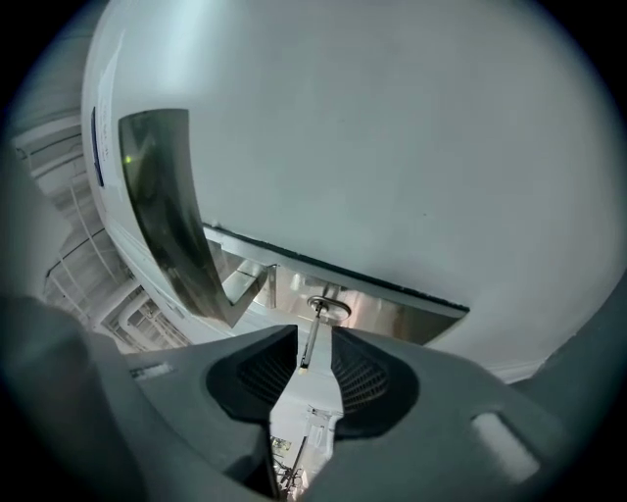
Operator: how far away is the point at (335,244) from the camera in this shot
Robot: The point at (335,244) sits about 9.4 centimeters away.
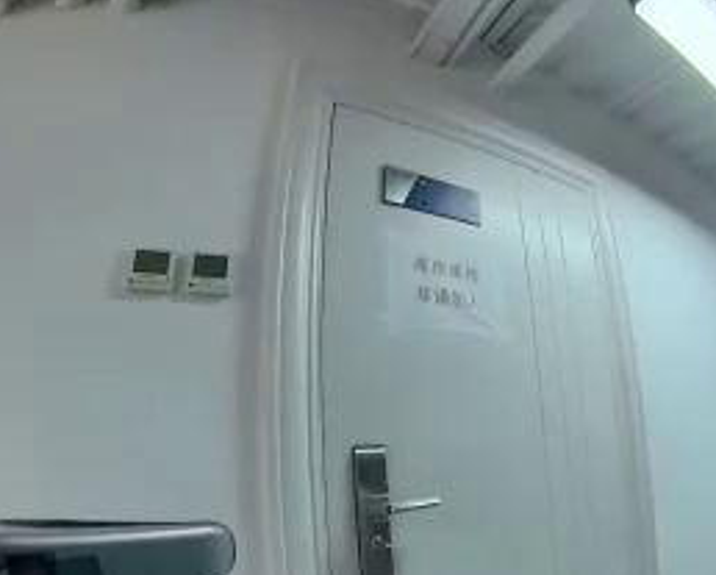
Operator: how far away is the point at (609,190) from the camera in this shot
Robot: The point at (609,190) sits about 139.6 centimeters away.
